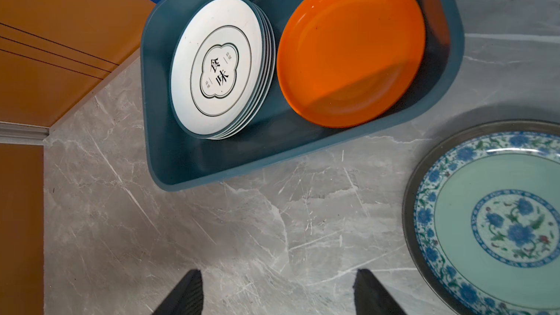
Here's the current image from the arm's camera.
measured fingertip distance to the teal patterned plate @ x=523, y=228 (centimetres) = 21.6
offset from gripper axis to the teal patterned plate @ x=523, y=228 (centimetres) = right 19.2; down 5.7
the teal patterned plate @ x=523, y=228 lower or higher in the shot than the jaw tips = higher
